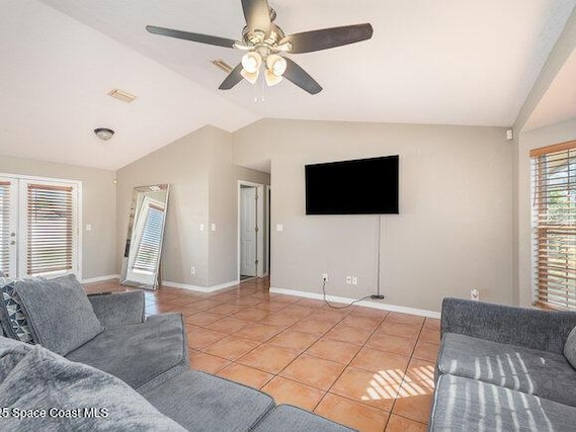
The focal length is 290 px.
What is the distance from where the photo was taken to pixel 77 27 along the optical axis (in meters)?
2.61

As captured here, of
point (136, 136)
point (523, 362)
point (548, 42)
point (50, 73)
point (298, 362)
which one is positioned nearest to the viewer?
point (523, 362)

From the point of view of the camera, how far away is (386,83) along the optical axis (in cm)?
266

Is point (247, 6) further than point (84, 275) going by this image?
No

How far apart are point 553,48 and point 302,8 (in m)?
1.63

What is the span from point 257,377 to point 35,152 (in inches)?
197

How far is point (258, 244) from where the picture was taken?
606cm

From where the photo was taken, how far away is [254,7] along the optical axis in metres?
1.59

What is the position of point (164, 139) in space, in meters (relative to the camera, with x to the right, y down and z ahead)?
(-2.14, -1.33, 5.08)

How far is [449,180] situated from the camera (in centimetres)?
352

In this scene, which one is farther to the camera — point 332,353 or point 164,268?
point 164,268

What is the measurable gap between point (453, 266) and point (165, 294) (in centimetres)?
421

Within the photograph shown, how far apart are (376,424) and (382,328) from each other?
160cm

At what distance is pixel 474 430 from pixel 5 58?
14.4 feet

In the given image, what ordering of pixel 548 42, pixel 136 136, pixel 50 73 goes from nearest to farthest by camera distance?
pixel 548 42 → pixel 50 73 → pixel 136 136

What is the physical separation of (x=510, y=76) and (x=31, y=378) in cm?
311

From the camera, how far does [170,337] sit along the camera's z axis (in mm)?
1870

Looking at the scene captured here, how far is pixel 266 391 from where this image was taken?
6.76 ft

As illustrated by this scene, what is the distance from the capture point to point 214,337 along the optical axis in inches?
119

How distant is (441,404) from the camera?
1.20 m

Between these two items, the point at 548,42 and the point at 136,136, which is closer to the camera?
the point at 548,42

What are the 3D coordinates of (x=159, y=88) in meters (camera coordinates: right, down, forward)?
(-1.62, -1.61, 3.70)

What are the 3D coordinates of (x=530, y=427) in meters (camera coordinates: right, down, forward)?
(0.89, 0.77, 1.06)
